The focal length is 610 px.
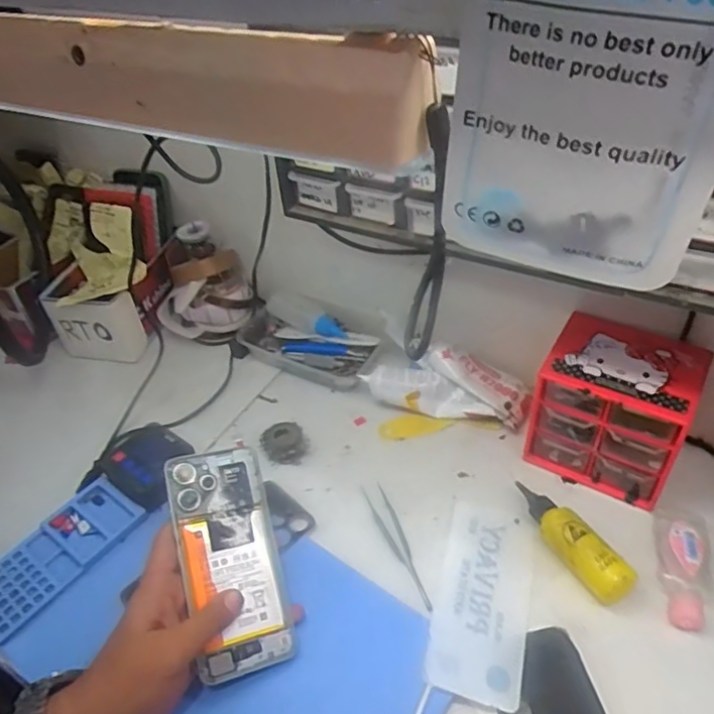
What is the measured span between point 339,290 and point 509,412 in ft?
0.86

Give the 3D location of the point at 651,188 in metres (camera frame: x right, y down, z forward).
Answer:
(0.088, -0.050, 0.180)

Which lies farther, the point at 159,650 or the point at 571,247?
the point at 159,650

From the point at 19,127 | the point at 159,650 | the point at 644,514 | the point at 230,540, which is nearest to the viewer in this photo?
the point at 159,650

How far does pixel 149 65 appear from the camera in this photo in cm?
26.4

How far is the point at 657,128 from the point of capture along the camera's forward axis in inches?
6.65

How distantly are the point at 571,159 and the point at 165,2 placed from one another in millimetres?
180

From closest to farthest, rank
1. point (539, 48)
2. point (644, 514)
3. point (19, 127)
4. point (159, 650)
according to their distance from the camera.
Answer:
1. point (539, 48)
2. point (159, 650)
3. point (644, 514)
4. point (19, 127)

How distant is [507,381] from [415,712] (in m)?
0.34

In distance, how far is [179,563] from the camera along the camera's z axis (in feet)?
1.53

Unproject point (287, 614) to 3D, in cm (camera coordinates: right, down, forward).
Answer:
(-5.5, 20.3, 47.8)

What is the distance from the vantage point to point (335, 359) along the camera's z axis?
27.87 inches

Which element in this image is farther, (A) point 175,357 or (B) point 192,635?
(A) point 175,357

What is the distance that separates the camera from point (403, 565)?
20.63 inches

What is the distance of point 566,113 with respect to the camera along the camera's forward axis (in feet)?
0.58

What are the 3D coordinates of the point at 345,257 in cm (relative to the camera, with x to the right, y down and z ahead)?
(-1.3, -11.3, 68.7)

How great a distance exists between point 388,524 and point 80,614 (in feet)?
0.93

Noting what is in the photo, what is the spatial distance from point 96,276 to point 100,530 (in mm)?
359

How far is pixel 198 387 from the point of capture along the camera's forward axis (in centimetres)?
72.4

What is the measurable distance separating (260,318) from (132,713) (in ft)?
1.53

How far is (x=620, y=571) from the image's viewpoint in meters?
0.47

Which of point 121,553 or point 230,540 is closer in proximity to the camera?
point 230,540

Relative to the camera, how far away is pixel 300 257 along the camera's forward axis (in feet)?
2.27
